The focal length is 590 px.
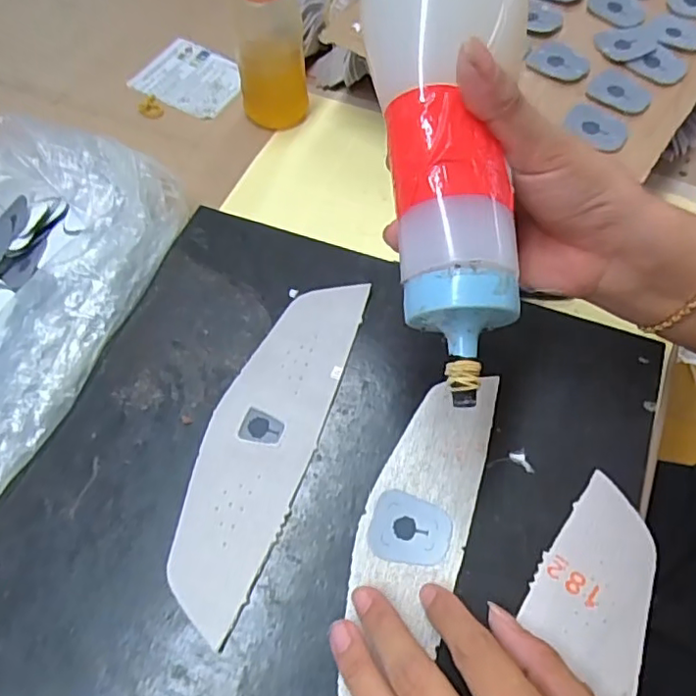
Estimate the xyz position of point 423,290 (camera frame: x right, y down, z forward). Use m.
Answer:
(0.029, -0.022, 0.223)

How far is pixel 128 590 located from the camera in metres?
0.282

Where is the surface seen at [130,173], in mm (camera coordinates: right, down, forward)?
(-142, -115, 387)

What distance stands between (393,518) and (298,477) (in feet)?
0.173

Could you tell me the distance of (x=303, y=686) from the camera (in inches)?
10.37

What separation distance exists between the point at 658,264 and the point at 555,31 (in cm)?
23.3

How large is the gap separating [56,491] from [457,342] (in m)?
0.221

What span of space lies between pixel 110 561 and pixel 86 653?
40 mm

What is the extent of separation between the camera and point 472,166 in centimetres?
22.5

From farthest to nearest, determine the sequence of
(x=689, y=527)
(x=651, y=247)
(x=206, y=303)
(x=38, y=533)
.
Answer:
(x=689, y=527) > (x=206, y=303) > (x=38, y=533) > (x=651, y=247)

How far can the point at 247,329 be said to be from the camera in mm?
351

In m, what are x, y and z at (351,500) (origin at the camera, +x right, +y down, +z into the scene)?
(0.002, 0.078, 0.302)

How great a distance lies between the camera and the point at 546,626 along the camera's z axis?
0.271 metres

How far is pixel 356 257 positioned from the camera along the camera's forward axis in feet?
1.225

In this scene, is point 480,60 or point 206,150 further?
point 206,150

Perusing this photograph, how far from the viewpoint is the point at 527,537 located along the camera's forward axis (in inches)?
11.45

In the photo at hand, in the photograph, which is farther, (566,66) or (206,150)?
(206,150)

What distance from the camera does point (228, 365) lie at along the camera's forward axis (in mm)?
339

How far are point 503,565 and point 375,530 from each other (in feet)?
0.207

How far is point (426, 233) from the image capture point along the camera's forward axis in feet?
0.738

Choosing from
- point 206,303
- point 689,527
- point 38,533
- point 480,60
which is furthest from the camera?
point 689,527

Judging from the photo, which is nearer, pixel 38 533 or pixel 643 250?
pixel 643 250

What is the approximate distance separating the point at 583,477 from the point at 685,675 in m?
0.133
